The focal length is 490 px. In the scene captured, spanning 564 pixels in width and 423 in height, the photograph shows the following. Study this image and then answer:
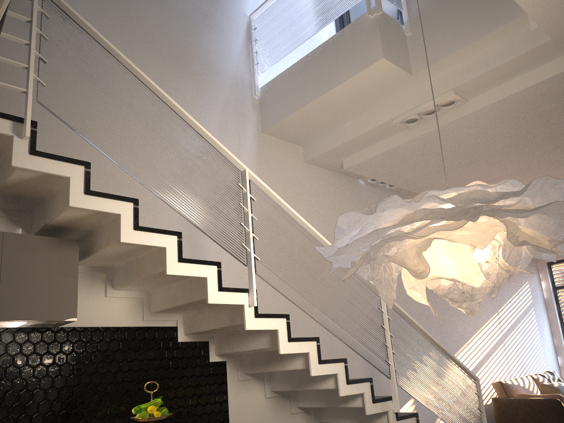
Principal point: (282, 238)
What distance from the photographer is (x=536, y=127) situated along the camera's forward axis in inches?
190

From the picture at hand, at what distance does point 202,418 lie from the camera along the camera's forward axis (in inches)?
152

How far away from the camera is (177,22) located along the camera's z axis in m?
4.73

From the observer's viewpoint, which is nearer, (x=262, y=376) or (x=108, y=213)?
(x=108, y=213)

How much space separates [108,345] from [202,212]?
1229mm

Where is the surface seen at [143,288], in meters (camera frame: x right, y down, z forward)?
(-1.04, 0.38, 3.67)

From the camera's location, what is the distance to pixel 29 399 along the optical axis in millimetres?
3084

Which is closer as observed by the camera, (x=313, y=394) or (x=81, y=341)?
(x=81, y=341)

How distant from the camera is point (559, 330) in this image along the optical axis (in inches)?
362

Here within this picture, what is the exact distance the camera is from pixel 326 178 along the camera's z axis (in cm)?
572

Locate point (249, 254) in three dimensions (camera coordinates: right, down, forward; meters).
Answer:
(-0.22, 0.11, 3.39)

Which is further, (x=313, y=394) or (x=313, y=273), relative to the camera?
(x=313, y=394)

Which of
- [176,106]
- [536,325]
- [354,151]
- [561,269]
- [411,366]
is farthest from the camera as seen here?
[561,269]

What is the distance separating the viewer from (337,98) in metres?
4.61

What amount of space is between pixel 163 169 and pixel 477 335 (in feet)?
19.3

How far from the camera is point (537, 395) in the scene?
6390 millimetres

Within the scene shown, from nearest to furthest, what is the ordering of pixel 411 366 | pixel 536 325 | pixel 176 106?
1. pixel 176 106
2. pixel 411 366
3. pixel 536 325

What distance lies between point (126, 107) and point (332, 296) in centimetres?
204

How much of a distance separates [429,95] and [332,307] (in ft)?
6.98

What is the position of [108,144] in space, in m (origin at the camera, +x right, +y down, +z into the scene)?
(-1.01, -0.55, 2.86)

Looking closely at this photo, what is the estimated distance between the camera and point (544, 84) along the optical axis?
4.05m

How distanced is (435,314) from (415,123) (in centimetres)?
324

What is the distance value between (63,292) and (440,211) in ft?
7.83
